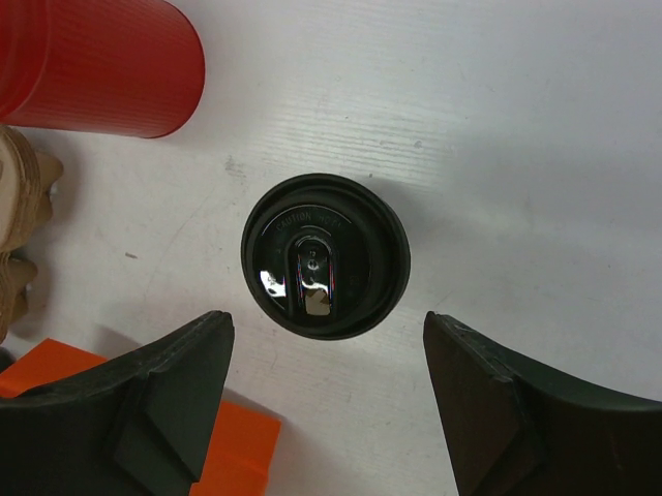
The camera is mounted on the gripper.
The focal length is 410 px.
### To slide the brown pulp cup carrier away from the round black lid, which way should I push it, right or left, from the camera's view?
left

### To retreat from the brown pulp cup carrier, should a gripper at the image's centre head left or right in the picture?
right

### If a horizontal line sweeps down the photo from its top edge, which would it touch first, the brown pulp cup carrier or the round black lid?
the brown pulp cup carrier

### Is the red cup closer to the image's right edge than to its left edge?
no

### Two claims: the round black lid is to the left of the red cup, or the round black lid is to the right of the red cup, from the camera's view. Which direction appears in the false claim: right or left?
left

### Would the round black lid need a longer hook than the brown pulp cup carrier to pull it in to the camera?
no

